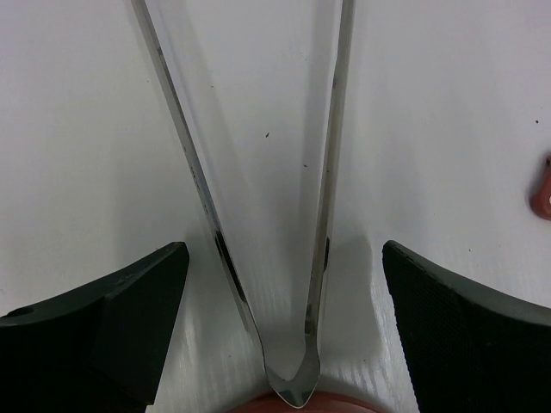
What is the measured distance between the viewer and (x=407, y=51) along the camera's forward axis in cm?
17.7

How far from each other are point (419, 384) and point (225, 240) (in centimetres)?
9.5

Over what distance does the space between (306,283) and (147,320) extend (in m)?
0.073

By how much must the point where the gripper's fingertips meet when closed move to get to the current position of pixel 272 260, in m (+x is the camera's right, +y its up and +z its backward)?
(-0.004, -0.006, -0.008)

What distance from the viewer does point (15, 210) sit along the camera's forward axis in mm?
149

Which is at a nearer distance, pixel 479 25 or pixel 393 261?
pixel 393 261

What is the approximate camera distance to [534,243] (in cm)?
16.9

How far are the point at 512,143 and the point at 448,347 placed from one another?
0.136 m

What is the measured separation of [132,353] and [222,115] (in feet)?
0.363

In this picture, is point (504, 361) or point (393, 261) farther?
point (393, 261)

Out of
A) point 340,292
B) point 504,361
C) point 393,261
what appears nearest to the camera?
point 504,361

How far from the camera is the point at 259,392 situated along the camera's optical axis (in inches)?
5.84

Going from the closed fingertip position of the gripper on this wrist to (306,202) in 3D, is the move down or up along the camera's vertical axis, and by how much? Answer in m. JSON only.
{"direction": "up", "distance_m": 0.021}

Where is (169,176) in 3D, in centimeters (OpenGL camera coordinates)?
(-5.2, 1.4, -15.8)

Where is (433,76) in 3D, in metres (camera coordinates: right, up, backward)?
(0.081, 0.069, -0.177)

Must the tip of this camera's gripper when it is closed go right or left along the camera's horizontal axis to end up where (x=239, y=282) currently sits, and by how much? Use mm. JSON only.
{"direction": "left", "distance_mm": 19}

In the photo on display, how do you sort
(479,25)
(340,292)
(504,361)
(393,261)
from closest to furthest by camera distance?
(504,361)
(393,261)
(340,292)
(479,25)

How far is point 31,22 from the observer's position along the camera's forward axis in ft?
0.530

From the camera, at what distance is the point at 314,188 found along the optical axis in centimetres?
16.3

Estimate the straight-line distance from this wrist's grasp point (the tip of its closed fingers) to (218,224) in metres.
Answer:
0.033

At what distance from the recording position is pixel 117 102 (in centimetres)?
16.0

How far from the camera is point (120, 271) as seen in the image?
0.349 ft

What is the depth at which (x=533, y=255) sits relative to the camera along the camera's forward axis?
0.553 feet

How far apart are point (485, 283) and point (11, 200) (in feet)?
0.745

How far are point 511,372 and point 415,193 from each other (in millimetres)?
113

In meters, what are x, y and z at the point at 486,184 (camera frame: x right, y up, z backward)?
(0.106, 0.012, -0.171)
